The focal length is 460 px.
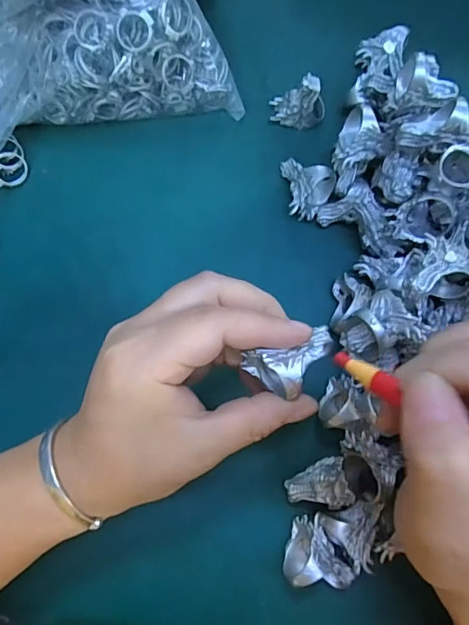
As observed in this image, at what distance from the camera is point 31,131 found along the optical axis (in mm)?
311

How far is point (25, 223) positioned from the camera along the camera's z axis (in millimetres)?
302

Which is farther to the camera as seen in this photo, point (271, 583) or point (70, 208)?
point (70, 208)

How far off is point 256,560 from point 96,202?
23.6 centimetres

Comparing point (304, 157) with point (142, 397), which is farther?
point (304, 157)

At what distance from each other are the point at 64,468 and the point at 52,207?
0.180m

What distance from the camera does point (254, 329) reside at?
18.6 centimetres

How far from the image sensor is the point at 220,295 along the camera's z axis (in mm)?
193

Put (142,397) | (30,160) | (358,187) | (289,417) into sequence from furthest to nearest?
(30,160), (358,187), (289,417), (142,397)

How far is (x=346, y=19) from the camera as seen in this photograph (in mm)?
329

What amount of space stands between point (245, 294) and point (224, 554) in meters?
0.149

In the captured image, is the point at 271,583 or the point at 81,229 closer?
the point at 271,583

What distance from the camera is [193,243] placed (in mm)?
296

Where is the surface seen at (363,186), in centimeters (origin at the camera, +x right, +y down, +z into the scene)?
(7.8, -7.6, 27.5)

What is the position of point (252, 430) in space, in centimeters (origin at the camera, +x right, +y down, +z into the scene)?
(0.7, 5.0, 19.4)

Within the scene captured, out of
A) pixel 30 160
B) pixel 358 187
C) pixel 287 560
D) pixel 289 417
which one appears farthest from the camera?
pixel 30 160

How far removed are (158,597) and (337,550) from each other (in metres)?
0.098

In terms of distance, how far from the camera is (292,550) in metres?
0.247

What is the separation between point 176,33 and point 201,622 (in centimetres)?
32.9

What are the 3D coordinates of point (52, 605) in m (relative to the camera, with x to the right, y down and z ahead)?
(-0.099, 0.160, 0.250)

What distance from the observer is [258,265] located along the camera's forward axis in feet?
0.966

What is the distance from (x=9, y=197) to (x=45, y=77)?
0.080 m

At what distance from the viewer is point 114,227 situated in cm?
29.5
